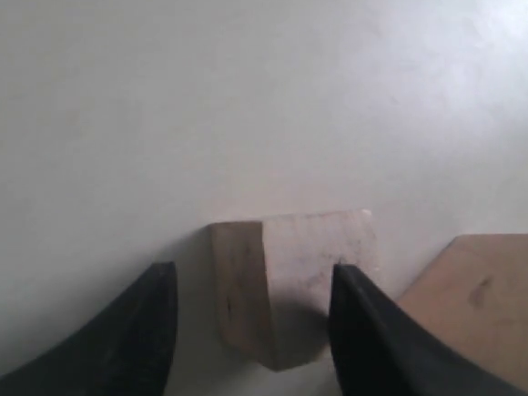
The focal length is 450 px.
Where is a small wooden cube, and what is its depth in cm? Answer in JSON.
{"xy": [274, 261], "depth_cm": 11.8}
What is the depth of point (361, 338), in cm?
9.2
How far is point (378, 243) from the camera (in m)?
0.182
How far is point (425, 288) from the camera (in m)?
0.185
